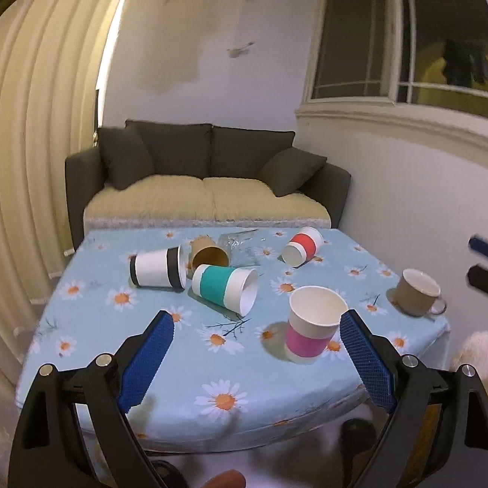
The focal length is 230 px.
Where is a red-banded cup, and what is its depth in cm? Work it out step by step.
Position in the image: (302, 246)
Edge pixels: (291, 238), (314, 256)
Size in the image = √((314 - 291)² + (256 - 238)²) = 29 px
True size ≈ 6.6 cm
Depth = focal length × true size / size in the image = 230 × 6.6 / 29 = 52.3 cm
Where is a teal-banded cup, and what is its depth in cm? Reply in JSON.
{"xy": [225, 288], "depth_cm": 33.4}
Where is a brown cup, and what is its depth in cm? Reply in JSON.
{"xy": [208, 253], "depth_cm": 41.2}
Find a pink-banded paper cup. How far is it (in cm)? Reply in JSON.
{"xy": [312, 325], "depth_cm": 24.1}
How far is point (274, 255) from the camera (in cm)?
55.7
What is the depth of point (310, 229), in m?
0.55
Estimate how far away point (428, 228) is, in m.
0.70
